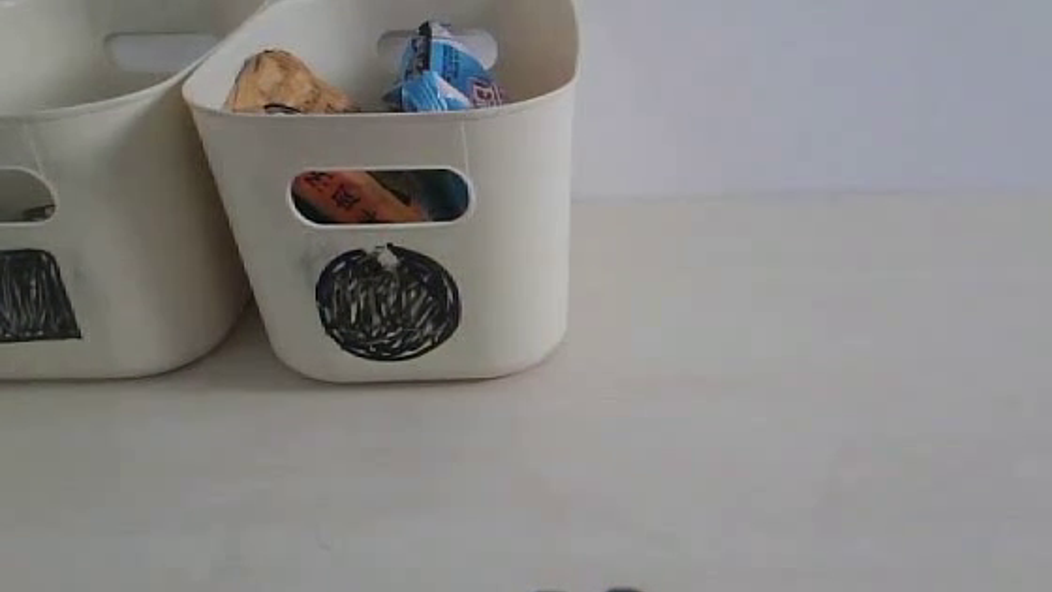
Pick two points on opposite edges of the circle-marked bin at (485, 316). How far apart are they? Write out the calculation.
Actual span ~ 15.8 cm
Edge pixels: (220, 188), (570, 188)
Apparent span = 570 - 220 = 350 px
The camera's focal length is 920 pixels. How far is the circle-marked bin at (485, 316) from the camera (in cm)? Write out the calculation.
Distance from the camera = focal length * actual span / apparent span = 920 * 15.8 / 350 = 41.5 cm
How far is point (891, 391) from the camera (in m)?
0.47
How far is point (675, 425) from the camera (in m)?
0.45
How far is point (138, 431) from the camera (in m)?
0.45
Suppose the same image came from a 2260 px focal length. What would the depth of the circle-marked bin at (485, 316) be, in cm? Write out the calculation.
Distance from the camera = focal length * actual span / apparent span = 2260 * 15.8 / 350 = 102.0 cm
